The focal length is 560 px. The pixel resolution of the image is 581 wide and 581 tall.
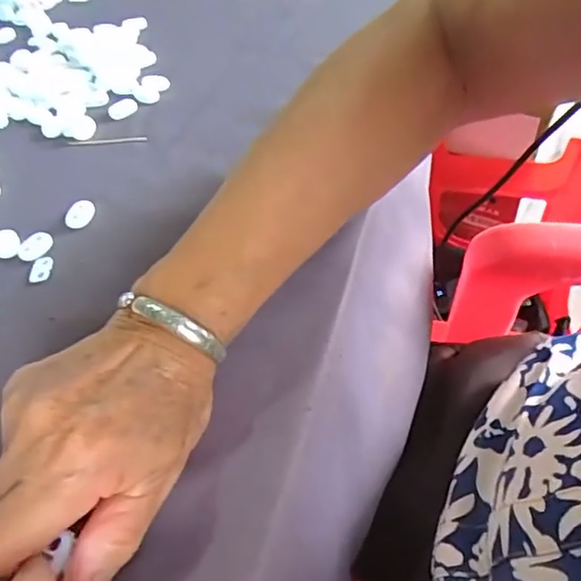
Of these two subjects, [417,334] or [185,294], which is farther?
[417,334]

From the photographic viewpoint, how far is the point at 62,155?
0.420 metres

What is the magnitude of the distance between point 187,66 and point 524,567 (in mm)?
443

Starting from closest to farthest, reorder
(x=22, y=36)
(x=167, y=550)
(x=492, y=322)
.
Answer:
1. (x=167, y=550)
2. (x=492, y=322)
3. (x=22, y=36)

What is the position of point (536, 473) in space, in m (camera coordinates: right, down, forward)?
(0.110, 0.082, 0.247)

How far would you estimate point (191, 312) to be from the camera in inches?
10.28

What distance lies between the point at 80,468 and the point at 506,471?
0.190 meters

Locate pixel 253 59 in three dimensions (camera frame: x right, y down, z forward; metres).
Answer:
(-0.032, -0.202, 0.494)

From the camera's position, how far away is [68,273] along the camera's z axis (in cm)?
34.8

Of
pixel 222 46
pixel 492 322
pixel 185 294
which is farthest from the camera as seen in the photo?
pixel 222 46

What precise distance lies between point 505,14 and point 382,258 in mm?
157

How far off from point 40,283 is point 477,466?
0.272m

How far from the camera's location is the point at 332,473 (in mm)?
284

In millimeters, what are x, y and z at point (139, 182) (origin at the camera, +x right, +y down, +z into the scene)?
(-105, -75, 393)

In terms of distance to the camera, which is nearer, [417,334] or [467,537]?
[467,537]

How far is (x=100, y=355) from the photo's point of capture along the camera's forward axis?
247 mm

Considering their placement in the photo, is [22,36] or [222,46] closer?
[222,46]

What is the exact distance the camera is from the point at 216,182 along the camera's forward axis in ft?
1.278

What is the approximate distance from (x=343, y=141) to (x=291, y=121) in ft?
0.091

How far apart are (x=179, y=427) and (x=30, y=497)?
5.9cm

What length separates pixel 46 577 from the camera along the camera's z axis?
8.00 inches

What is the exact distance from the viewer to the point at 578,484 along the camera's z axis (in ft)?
0.739

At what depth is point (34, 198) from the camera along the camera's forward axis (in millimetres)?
389
